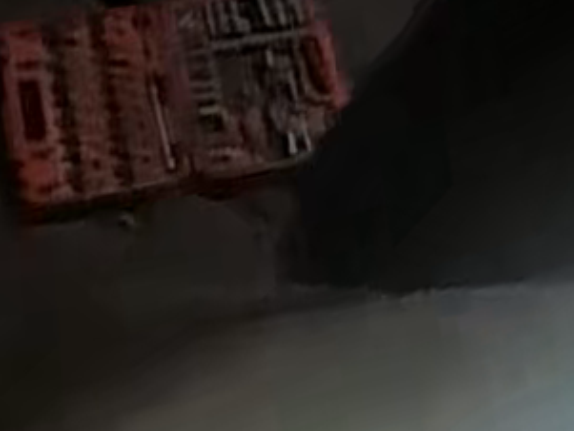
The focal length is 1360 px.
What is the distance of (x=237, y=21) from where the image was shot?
1.553m

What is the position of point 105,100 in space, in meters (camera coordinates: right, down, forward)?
(-0.205, -0.131, 1.526)

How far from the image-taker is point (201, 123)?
59.08 inches

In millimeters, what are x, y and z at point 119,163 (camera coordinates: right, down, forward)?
(-186, -58, 1499)

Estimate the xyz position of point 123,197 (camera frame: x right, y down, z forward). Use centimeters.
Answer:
(-18.0, -2.0, 148.7)

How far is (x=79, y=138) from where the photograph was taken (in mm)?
1514

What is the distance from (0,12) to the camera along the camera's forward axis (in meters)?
1.593

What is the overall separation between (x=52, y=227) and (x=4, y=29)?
248 mm

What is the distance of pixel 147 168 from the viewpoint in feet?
4.907

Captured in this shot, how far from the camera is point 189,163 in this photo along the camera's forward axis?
1.494 m

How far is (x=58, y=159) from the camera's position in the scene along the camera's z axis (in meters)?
1.484

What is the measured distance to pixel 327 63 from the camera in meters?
1.515

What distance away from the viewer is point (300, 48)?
1532 millimetres
